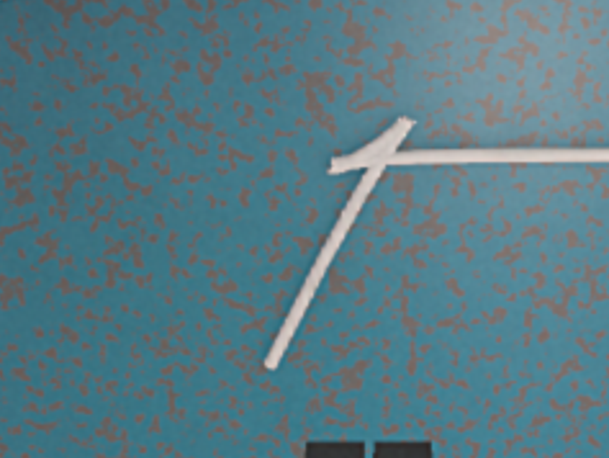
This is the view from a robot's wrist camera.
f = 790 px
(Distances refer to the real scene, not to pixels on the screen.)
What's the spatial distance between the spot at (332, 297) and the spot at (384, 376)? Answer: Straight-line distance, the spot at (332, 297) to the spot at (384, 376): 0.031 m.
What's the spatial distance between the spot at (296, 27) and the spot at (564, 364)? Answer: Straight-line distance, the spot at (296, 27) to the spot at (564, 364): 0.126 m.
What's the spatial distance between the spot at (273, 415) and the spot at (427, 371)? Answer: Straight-line distance, the spot at (273, 415) to the spot at (427, 371): 0.050 m.
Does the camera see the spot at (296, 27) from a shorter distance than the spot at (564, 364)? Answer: Yep
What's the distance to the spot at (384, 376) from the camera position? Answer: The camera depth at the spot at (384, 376) is 0.236 m.
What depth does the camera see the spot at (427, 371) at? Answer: Looking through the camera, the spot at (427, 371) is about 0.235 m away.
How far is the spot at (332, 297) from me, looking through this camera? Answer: From where the picture was taken, the spot at (332, 297) is about 0.227 m away.
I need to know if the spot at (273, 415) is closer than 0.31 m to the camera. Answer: Yep
